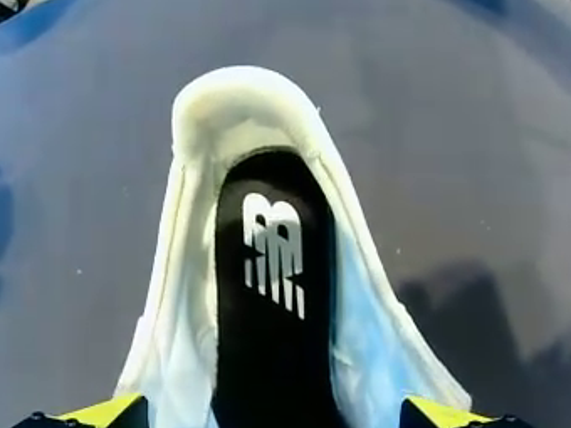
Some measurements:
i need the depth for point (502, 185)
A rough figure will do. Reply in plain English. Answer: The distance from the camera to point (502, 185) is 0.21 metres.
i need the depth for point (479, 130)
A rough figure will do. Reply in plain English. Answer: The distance from the camera to point (479, 130) is 0.22 metres.
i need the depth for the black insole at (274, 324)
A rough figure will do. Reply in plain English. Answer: The distance from the camera to the black insole at (274, 324) is 0.16 metres.
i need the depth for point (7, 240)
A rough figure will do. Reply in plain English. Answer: The distance from the camera to point (7, 240) is 0.22 metres.
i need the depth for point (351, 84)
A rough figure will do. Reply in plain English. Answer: The distance from the camera to point (351, 84) is 0.23 metres.
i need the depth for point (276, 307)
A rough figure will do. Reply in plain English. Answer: The distance from the camera to point (276, 307) is 0.16 metres.
